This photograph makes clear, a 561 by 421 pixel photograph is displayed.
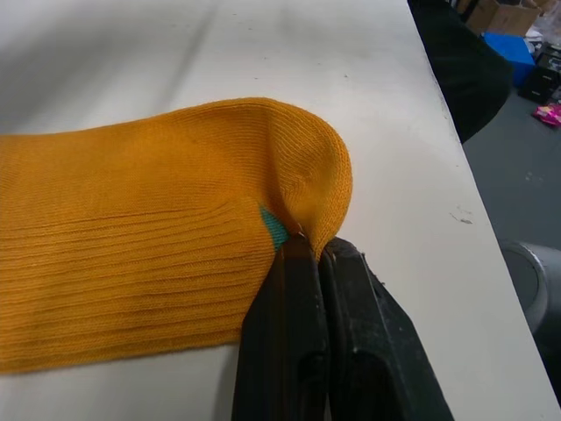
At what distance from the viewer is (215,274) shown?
3.55 inches

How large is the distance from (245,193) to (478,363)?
0.257 ft

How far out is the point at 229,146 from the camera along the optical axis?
117mm

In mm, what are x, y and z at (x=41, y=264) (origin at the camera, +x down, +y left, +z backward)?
(15, 65, -93)

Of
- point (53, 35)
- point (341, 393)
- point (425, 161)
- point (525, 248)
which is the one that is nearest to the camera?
point (341, 393)

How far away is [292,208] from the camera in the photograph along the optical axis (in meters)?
0.100

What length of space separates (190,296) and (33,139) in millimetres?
89

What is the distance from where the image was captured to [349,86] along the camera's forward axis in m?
0.173

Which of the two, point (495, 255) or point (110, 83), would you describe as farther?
point (110, 83)

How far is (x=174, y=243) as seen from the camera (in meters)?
0.096

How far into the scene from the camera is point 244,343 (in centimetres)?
6.3

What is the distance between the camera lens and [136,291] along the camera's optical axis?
0.088 meters

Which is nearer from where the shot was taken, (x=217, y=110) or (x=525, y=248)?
(x=217, y=110)

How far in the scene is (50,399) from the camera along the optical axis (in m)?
0.072

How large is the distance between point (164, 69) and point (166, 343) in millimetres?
135

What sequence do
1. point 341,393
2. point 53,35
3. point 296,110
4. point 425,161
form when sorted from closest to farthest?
point 341,393, point 296,110, point 425,161, point 53,35

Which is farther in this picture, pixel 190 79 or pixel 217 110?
pixel 190 79

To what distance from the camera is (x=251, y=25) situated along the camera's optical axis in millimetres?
210

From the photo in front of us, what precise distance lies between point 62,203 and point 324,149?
8.2cm

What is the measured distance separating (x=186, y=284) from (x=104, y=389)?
28 millimetres

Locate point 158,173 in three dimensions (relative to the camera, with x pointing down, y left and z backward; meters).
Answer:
(-0.012, 0.040, -0.113)

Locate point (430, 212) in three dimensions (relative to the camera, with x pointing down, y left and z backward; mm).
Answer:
(1, -52, -120)

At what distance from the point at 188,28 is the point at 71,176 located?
129 mm
